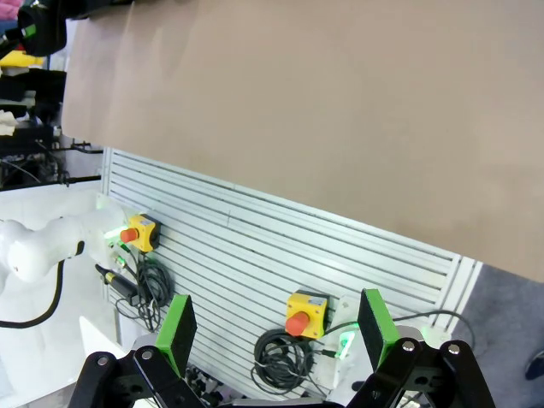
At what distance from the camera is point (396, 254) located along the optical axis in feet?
1.764

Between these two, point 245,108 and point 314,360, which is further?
point 314,360

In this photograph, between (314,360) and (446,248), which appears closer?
(446,248)

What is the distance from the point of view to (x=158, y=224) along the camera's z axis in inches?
31.79

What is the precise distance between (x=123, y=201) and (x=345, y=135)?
0.728 m

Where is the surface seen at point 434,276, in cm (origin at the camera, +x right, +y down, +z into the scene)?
(29.9, 13.2, 50.7)

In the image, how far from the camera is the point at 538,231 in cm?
30.8

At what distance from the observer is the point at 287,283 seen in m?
0.654

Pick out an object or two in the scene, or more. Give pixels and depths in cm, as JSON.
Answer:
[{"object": "slatted panel", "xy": [281, 247], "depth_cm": 64.9}]

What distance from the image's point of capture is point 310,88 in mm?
432

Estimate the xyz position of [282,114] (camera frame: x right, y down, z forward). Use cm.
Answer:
(1.6, -13.6, 45.9)

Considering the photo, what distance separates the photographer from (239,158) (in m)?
0.505

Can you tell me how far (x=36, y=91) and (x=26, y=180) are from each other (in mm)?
1867

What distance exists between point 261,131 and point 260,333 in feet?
1.587

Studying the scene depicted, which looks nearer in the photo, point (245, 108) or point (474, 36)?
point (474, 36)

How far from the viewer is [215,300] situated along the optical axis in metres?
0.761

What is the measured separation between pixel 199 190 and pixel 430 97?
0.546 meters

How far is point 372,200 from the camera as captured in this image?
0.417m
